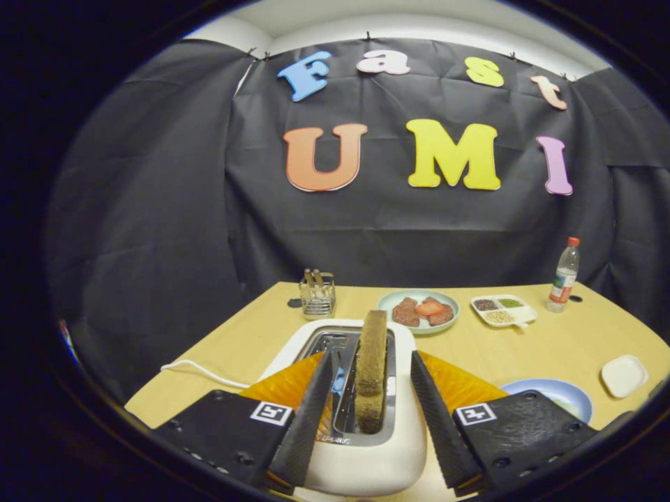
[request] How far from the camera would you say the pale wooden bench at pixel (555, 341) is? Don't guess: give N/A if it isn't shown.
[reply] 258 millimetres
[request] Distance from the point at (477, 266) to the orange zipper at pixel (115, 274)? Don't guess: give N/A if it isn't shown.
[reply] N/A
